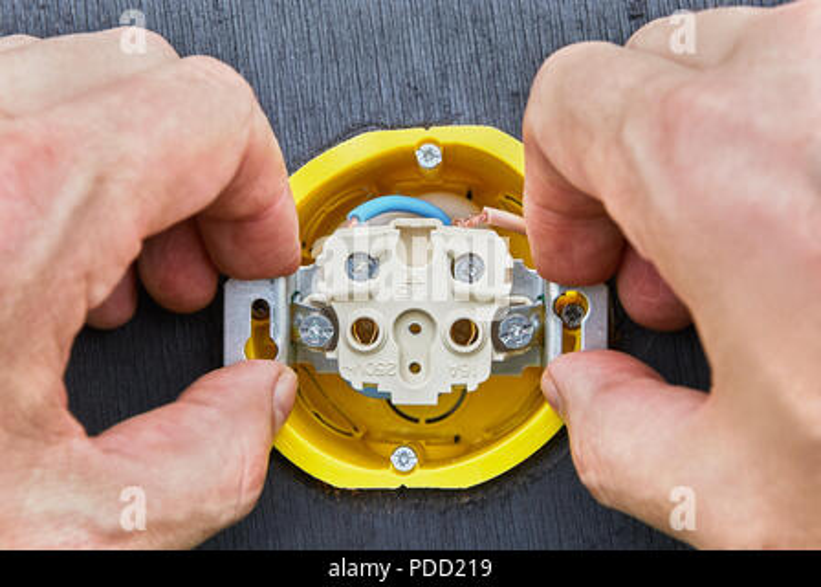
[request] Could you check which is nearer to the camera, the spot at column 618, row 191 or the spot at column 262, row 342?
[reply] the spot at column 618, row 191
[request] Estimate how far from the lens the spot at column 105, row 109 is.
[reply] 189 millimeters
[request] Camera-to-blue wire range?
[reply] 257 millimeters
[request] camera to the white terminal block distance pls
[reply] 237 millimeters
